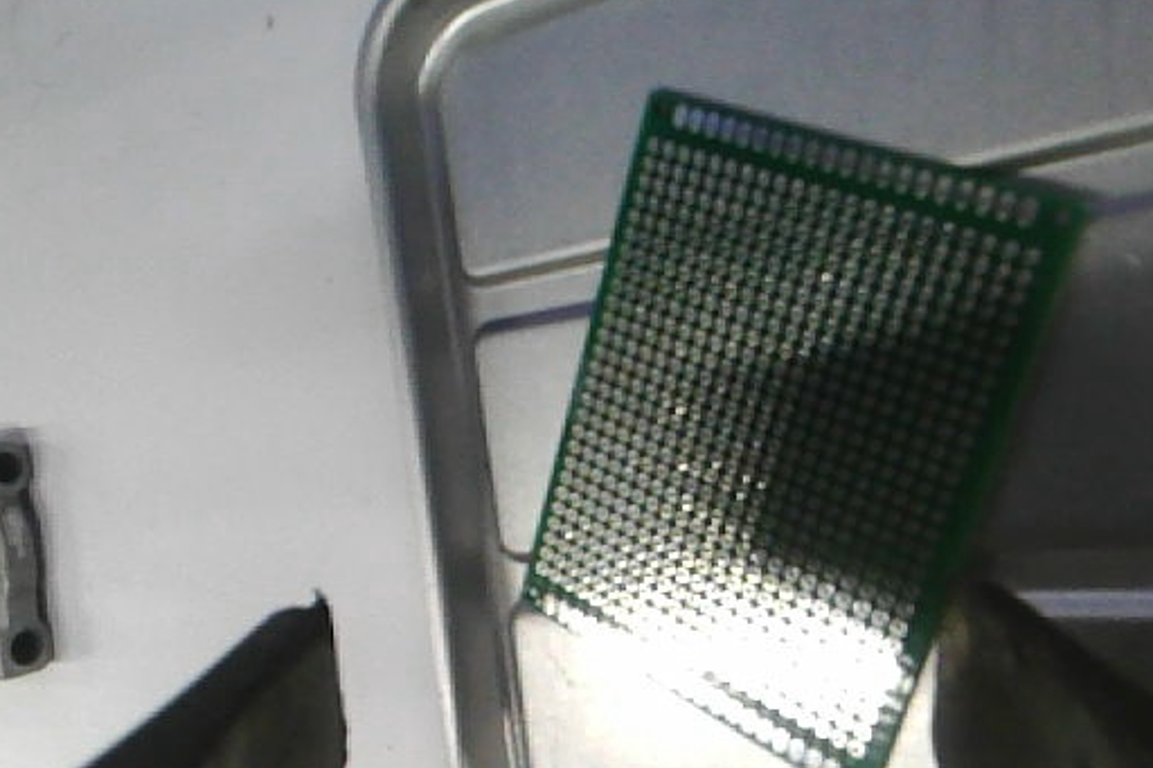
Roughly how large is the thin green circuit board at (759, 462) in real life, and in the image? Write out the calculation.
Actual size ≈ 7.8 cm
Endpoints: (680, 689), (871, 147)
Size in pixels = √((871 − 680)² + (689 − 147)²) = 575 px
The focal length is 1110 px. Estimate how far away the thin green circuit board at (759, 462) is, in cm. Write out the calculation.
Depth = focal length × actual size ÷ size in pixels = 1110 × 7.8 ÷ 575 = 15.1 cm
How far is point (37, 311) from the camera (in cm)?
24.9
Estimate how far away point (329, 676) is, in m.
0.11
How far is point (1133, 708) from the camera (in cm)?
8.7
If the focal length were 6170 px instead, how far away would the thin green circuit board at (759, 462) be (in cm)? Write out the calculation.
Depth = focal length × actual size ÷ size in pixels = 6170 × 7.8 ÷ 575 = 83.7 cm
